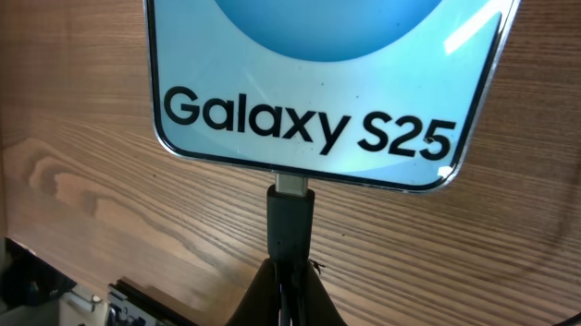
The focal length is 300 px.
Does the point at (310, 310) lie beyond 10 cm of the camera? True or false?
false

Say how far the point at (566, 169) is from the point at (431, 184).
21.2 cm

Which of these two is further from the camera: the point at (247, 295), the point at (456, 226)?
the point at (456, 226)

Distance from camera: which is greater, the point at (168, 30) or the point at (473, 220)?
the point at (473, 220)

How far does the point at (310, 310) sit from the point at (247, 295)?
1.5 cm

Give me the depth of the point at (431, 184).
6.2 cm

